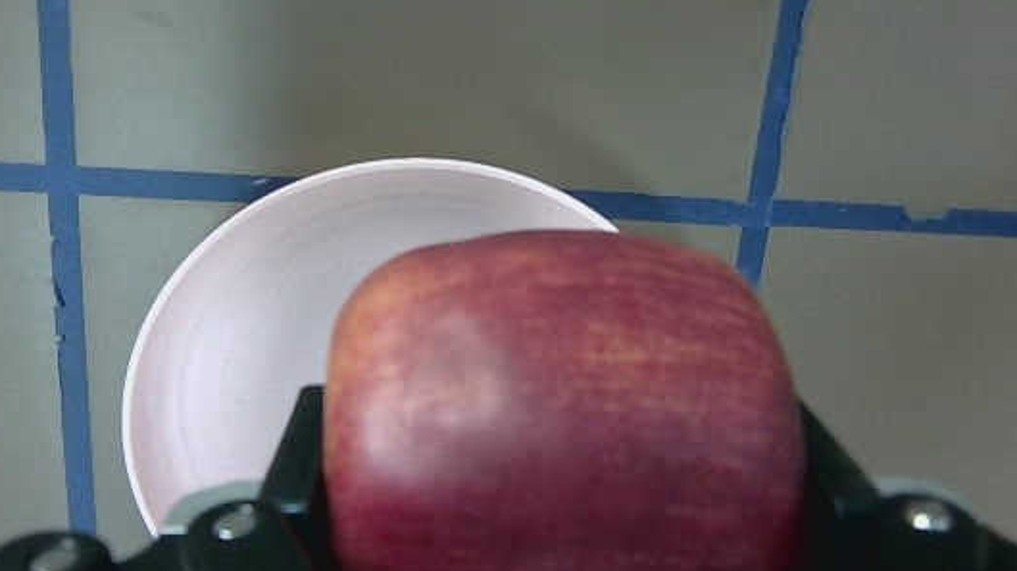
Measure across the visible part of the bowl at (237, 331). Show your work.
True size ≈ 15.0 cm
Edge pixels: (123, 435), (499, 169)
Apparent size = √((499 − 123)² + (435 − 169)²) = 461 px
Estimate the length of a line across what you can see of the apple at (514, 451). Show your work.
True size ≈ 6.5 cm
Edge pixels: (325, 451), (802, 451)
Apparent size = 802 − 325 = 477 px
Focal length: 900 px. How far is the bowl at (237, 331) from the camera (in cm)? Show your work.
Distance from the camera = focal length × true size / apparent size = 900 × 15.0 / 461 = 29.3 cm
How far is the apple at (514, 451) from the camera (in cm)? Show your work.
Distance from the camera = focal length × true size / apparent size = 900 × 6.5 / 477 = 12.3 cm
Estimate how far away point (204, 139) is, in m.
0.295
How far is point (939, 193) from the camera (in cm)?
31.8
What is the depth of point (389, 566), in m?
0.115
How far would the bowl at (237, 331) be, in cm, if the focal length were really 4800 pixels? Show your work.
Distance from the camera = focal length × true size / apparent size = 4800 × 15.0 / 461 = 156.2 cm
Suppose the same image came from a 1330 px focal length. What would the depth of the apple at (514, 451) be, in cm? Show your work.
Distance from the camera = focal length × true size / apparent size = 1330 × 6.5 / 477 = 18.1 cm
